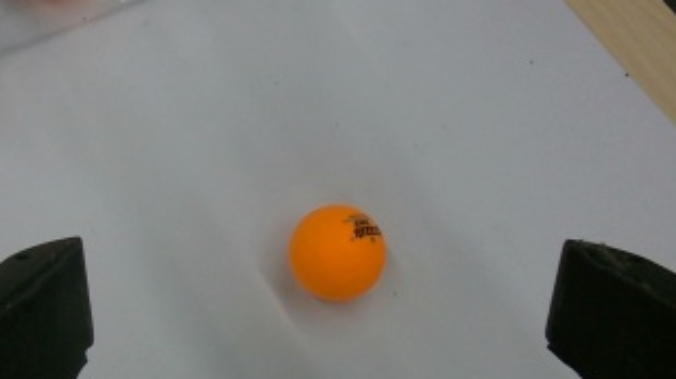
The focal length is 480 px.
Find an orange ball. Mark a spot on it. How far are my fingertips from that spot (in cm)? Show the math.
Where the fingertips would meet: pixel (315, 253), depth ≈ 11.2 cm
Orange ball: pixel (339, 242), depth ≈ 18.1 cm
Ahead = object depth − fingertip depth = 18.1 − 11.2 = 6.9 cm
Right of the fingertips ≈ 1.4 cm
Down from the fingertips ≈ 0.0 cm
Distance = √(ahead² + right² + down²) = √(6.9² + 1.4² + 0.0²) = 7.0 cm
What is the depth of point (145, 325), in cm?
19.6
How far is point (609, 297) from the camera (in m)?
0.07
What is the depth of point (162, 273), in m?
0.20
